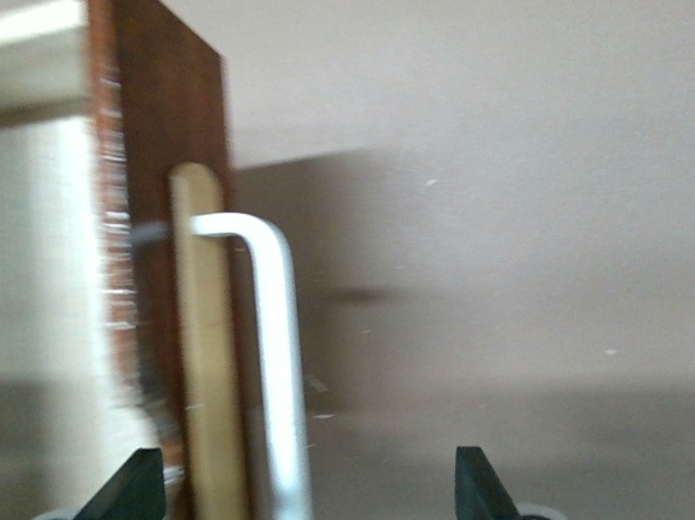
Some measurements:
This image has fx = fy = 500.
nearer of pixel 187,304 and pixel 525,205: pixel 187,304
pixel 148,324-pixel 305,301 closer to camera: pixel 148,324
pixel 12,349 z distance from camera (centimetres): 23.0
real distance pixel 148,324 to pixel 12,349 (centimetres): 12.7
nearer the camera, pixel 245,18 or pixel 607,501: pixel 607,501
